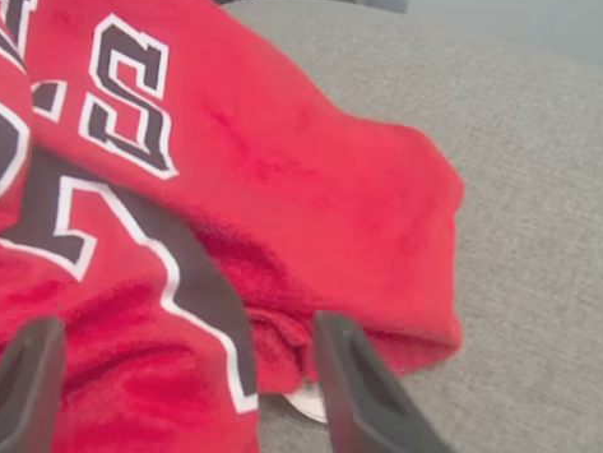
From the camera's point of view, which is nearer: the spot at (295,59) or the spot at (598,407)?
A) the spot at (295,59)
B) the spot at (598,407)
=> B
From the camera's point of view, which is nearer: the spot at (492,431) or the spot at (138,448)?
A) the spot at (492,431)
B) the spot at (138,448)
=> B
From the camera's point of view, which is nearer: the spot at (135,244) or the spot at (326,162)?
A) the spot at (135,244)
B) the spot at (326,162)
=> A
